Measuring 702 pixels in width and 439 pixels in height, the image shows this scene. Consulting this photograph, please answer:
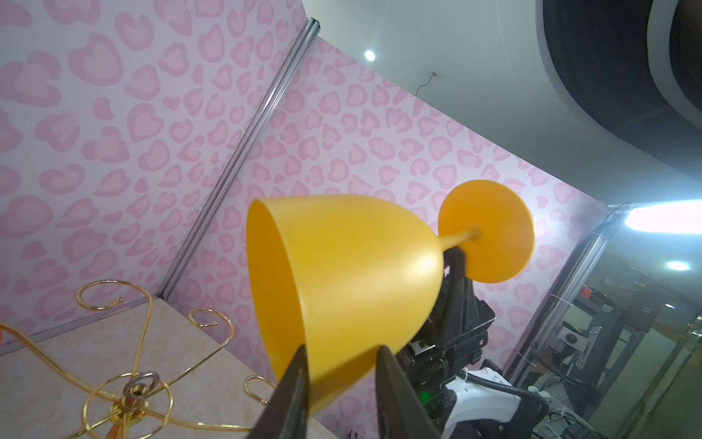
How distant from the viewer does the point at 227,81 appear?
626mm

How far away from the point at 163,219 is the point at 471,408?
2.527ft

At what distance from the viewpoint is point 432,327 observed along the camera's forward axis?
0.747 feet

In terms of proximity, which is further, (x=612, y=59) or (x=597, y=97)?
(x=597, y=97)

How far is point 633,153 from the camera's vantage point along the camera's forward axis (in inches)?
75.25

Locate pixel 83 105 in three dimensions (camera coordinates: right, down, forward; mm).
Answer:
(-417, -173, 396)

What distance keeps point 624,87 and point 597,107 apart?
157mm

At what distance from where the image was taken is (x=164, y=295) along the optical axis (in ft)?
2.631

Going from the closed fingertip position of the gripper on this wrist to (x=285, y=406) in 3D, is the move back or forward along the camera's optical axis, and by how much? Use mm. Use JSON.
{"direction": "back", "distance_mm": 29}

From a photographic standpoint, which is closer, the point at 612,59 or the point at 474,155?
the point at 474,155

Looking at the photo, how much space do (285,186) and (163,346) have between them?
1.704 feet

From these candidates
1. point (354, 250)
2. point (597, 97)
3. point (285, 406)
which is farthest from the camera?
point (597, 97)

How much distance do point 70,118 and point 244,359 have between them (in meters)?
0.718

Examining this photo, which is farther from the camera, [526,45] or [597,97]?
[597,97]

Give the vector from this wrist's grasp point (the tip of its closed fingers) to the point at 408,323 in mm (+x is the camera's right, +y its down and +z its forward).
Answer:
(28, -10, 8)

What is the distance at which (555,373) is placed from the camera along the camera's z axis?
0.631m

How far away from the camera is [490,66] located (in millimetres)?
1900

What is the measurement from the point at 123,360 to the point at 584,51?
279.0 centimetres

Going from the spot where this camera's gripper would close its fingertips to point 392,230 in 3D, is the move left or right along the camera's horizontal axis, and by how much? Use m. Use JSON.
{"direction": "right", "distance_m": 0.023}

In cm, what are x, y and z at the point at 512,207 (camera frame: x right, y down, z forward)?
(12.4, -0.8, 17.8)

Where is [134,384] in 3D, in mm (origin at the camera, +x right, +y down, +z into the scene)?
(-158, 118, 187)

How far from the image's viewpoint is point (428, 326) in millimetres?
231

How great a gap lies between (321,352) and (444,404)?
0.992ft

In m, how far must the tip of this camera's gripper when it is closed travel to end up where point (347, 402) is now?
0.828

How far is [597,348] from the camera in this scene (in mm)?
595

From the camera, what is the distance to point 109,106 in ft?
1.405

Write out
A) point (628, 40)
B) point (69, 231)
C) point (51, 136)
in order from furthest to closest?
point (628, 40), point (69, 231), point (51, 136)
